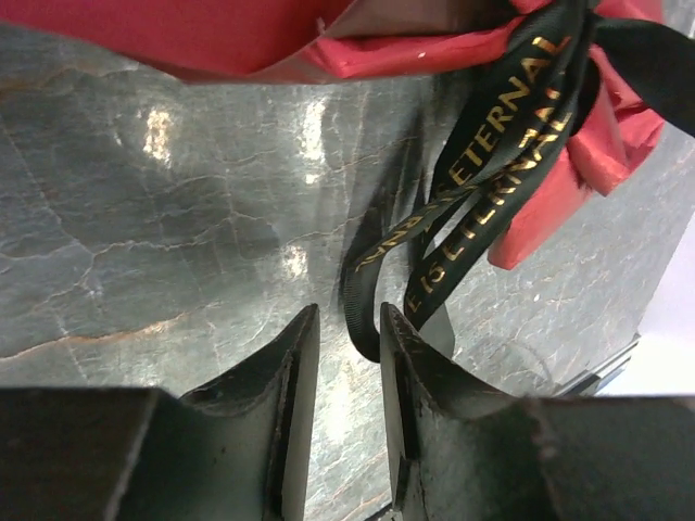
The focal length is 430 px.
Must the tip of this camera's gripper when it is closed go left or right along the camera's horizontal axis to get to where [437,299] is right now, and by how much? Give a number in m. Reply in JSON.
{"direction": "right", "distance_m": 0.033}

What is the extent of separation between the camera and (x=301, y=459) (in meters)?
0.099

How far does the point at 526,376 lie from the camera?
399mm

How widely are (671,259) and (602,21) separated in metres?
0.703

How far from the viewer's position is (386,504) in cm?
30.2

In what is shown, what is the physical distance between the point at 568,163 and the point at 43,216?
0.548ft

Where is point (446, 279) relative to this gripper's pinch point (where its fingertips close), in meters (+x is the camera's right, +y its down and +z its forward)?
(0.036, -0.012, 0.007)

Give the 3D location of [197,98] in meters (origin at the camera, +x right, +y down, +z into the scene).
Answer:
(-0.043, -0.045, 0.115)

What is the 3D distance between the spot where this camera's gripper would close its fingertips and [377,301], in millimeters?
55

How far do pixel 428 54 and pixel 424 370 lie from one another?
0.234ft

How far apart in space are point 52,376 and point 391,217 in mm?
132

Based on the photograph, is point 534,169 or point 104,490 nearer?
point 104,490

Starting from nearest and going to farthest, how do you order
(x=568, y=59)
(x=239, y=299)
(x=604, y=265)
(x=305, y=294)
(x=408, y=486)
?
(x=408, y=486), (x=568, y=59), (x=239, y=299), (x=305, y=294), (x=604, y=265)

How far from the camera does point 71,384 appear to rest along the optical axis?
12.3 cm

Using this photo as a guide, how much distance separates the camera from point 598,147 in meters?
0.150

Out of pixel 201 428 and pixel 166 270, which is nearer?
pixel 201 428

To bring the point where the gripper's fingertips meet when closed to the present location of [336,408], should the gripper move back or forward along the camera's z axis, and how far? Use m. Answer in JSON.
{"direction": "forward", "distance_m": 0.066}

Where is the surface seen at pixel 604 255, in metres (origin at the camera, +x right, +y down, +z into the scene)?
(0.246, -0.007, 0.414)

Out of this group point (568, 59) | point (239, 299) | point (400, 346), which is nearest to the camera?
point (400, 346)

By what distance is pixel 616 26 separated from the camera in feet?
0.421

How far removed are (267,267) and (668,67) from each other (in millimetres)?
147

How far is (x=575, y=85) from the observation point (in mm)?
128

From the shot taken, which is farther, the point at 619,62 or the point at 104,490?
the point at 619,62

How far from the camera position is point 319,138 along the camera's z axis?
0.146 meters

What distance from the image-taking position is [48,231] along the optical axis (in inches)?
4.11

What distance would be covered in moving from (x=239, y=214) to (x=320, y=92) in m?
0.048

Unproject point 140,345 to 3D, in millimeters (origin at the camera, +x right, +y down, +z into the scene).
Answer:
(-67, 26, 132)
